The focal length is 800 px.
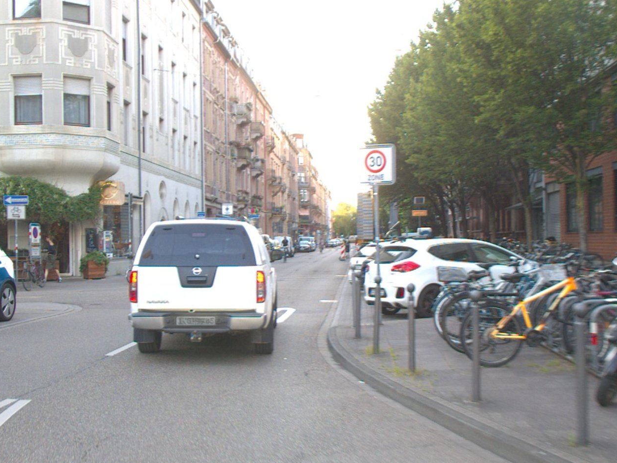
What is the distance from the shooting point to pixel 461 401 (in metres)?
7.08

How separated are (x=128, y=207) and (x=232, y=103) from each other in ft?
97.4

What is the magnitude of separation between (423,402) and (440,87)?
78.2 ft

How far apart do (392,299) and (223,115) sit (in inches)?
1910

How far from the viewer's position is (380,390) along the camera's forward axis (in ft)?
27.2

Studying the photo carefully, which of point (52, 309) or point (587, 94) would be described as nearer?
point (52, 309)

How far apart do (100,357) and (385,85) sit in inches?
1569

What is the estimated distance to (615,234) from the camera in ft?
102

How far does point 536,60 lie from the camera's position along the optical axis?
21.7 metres

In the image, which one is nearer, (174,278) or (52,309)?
(174,278)

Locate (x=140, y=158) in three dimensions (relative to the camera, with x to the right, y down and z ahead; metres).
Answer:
(-7.94, -3.26, 37.10)

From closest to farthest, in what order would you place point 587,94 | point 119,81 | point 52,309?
point 52,309
point 587,94
point 119,81

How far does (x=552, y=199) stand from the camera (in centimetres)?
4177

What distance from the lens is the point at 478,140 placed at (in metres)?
35.1

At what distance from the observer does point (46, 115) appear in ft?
93.1

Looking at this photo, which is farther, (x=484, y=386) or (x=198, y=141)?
(x=198, y=141)

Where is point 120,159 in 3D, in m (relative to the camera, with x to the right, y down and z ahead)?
(-7.57, -2.74, 31.67)

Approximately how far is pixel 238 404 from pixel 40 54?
24121 mm

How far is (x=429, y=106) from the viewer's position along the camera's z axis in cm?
3015

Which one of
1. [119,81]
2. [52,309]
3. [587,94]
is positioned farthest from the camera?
[119,81]

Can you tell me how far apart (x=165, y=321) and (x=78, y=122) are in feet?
71.3

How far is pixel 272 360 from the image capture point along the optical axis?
1032 cm

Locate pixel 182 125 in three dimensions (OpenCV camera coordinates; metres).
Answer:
(-7.48, -5.98, 46.94)
